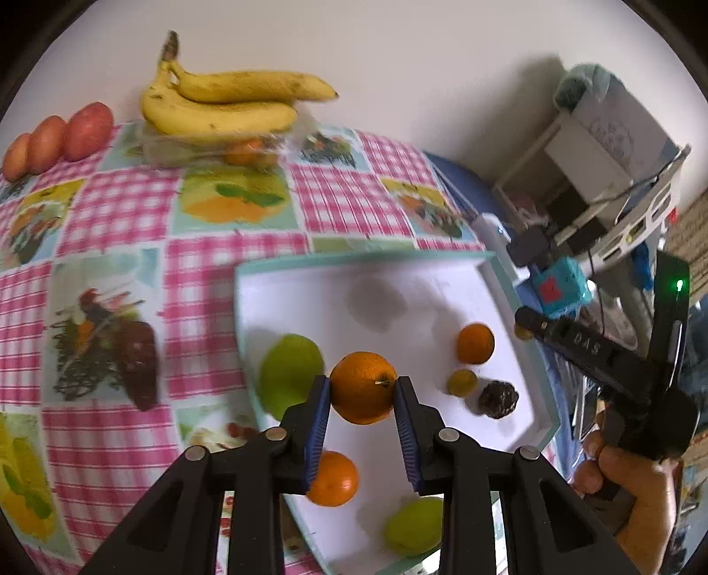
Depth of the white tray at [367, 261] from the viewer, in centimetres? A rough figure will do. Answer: 22 cm from the camera.
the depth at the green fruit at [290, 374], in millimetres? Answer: 143 mm, roughly.
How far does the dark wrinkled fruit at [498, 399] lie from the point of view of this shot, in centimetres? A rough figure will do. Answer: Approximately 21 cm.
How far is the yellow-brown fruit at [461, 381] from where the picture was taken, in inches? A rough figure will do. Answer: 8 in from the camera.
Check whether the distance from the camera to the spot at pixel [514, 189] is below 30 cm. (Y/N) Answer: N
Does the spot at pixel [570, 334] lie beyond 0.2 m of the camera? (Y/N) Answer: N
